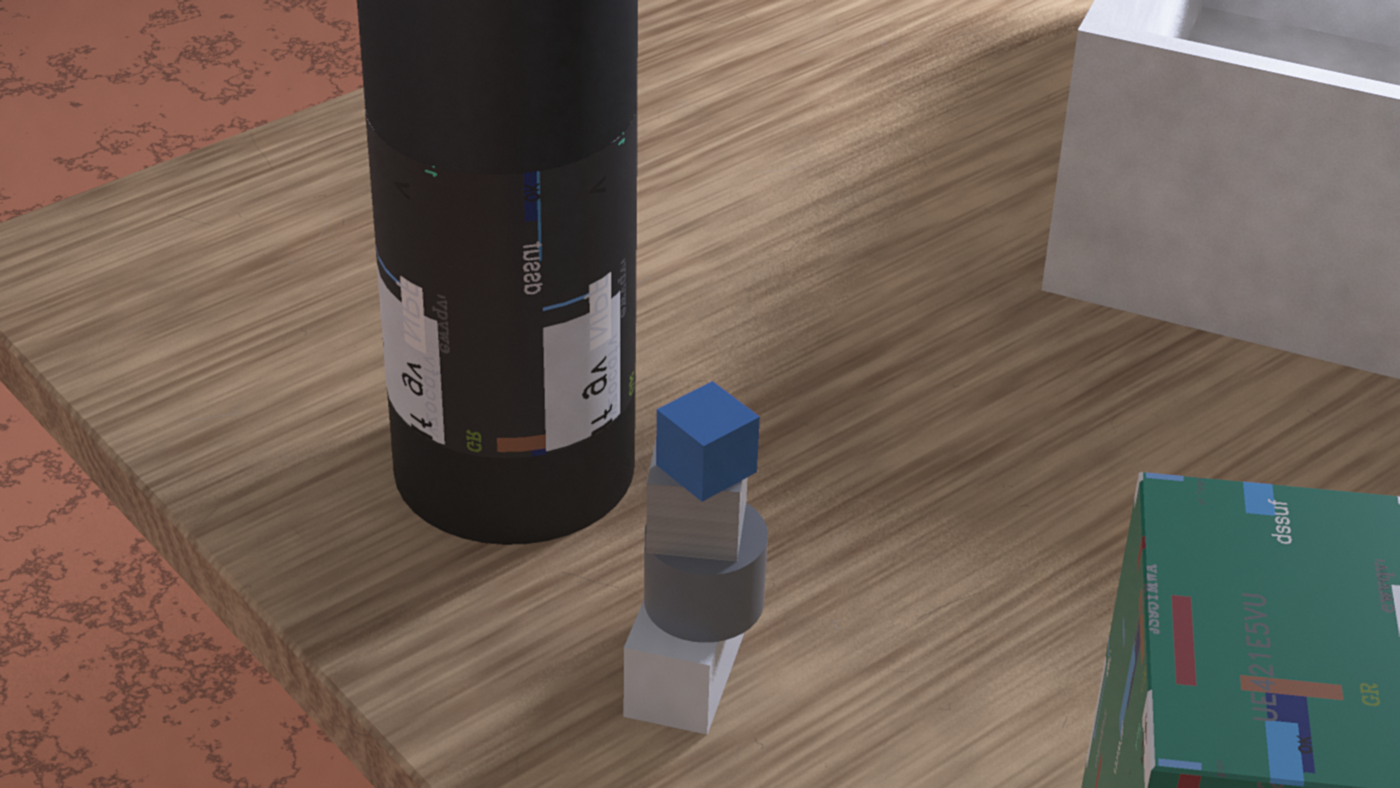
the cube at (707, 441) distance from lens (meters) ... 0.698
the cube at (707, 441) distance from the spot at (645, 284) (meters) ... 0.258
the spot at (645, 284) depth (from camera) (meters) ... 0.948
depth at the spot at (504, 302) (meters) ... 0.759
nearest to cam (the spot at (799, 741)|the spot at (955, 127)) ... spot at (799, 741)
